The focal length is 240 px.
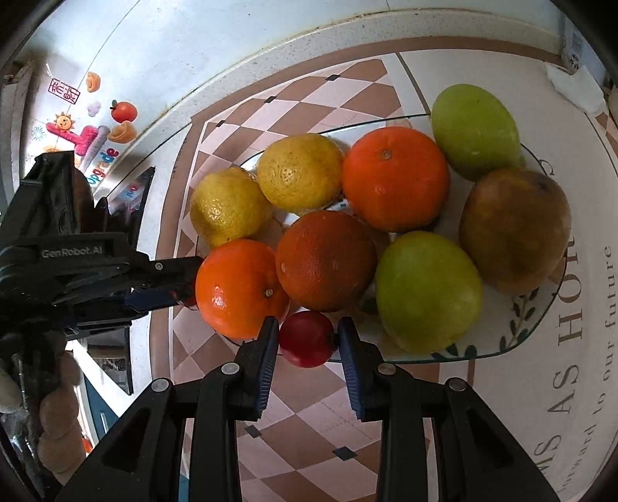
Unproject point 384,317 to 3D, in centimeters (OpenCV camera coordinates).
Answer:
(3.6, 2.6, 10.4)

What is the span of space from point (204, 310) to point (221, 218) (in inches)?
2.31

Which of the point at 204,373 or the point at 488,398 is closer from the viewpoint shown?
the point at 488,398

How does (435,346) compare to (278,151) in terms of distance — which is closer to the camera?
(435,346)

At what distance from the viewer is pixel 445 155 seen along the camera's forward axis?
0.11 meters

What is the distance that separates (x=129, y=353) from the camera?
28.0 cm

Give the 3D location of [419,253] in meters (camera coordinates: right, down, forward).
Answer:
(0.048, -0.004, 0.095)

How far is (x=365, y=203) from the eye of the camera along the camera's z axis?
0.12 metres

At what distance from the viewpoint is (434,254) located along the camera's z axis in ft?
0.30

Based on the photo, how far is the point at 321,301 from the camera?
11.3cm

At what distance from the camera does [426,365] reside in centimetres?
12.8

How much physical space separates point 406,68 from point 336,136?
0.14 m

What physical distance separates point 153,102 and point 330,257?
16.49 inches

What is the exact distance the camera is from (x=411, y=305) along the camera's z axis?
9.1 cm

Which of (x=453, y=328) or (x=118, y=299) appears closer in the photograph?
(x=453, y=328)

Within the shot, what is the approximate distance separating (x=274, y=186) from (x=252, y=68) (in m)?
0.25

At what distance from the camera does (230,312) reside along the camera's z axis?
0.12 metres

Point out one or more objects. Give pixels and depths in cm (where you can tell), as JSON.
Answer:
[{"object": "green apple", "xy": [427, 291], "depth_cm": 8.8}, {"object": "darker orange", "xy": [326, 260], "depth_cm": 10.6}, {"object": "glass plate", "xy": [533, 326]}]
